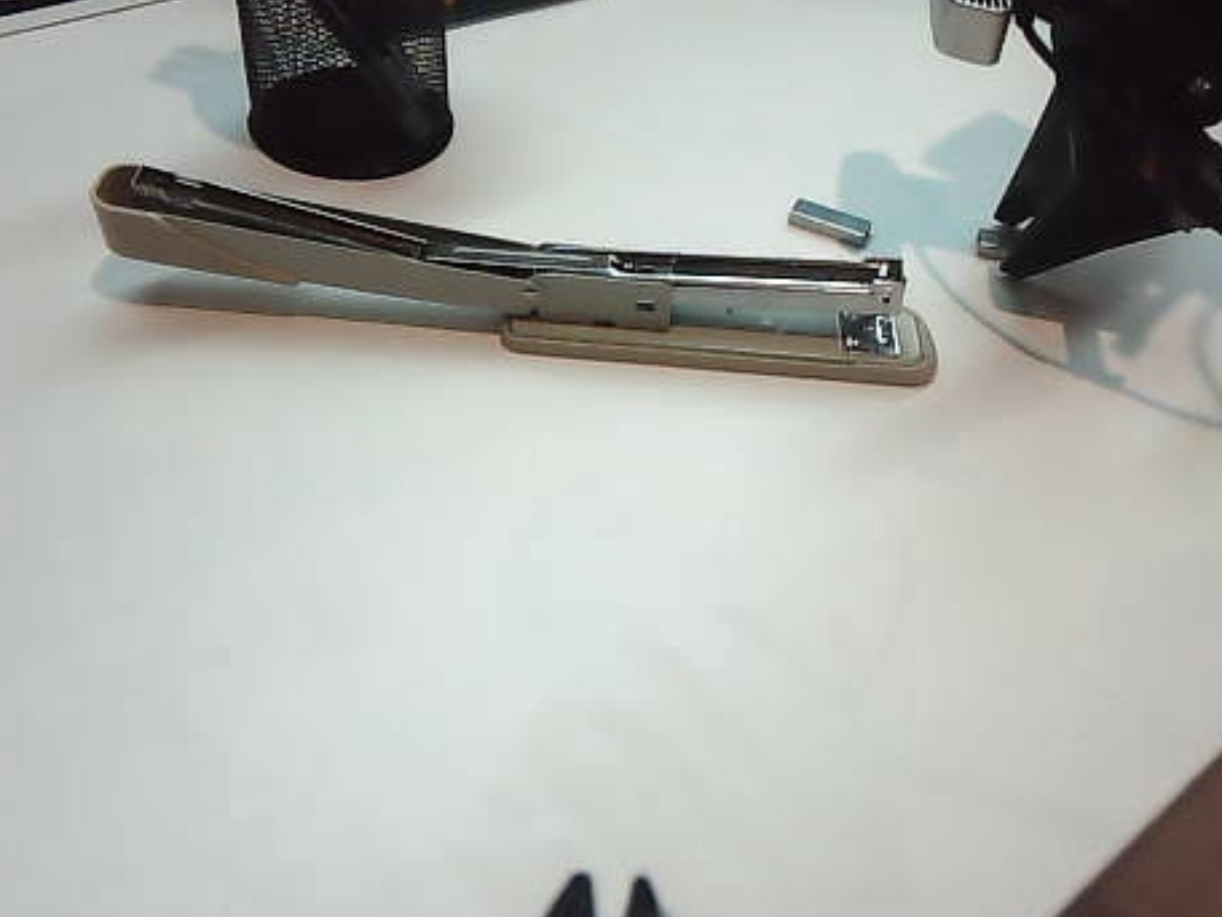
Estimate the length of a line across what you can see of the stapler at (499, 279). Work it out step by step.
Actual size ≈ 29.3 cm
Endpoints: (103, 230), (930, 333)
Size in pixels = √((930 - 103)² + (333 - 230)²) = 833 px
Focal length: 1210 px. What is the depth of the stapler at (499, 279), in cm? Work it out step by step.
Depth = focal length · actual size / size in pixels = 1210 · 29.3 / 833 = 42.6 cm
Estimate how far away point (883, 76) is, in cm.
61.2
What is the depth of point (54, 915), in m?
0.284
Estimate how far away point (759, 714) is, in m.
0.345
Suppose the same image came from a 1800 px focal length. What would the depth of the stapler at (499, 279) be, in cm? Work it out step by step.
Depth = focal length · actual size / size in pixels = 1800 · 29.3 / 833 = 63.3 cm
